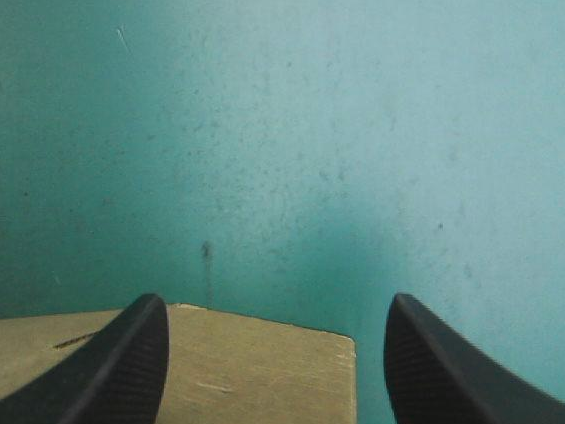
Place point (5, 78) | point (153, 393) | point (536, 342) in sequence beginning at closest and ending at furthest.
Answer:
point (153, 393) < point (536, 342) < point (5, 78)

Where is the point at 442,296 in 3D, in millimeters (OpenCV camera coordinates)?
(86, 46, 272)

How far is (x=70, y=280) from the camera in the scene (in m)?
0.298

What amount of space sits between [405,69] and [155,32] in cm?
14.9

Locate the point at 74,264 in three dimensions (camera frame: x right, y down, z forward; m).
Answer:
(-0.126, 0.032, 0.298)

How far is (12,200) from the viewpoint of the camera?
0.996 ft

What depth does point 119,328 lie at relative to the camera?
98 mm

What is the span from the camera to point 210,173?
290 mm

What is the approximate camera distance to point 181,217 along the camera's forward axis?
0.291 m

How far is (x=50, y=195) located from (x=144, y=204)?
0.060 m

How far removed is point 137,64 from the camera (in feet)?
0.971

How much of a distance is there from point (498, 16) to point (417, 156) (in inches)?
3.39

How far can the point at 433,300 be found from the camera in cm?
27.2

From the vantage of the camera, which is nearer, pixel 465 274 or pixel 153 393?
pixel 153 393

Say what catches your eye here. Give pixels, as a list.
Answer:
- box [251,384]

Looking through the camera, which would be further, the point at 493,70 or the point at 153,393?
the point at 493,70

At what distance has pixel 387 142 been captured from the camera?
0.908 feet

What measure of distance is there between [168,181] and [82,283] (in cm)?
8.1
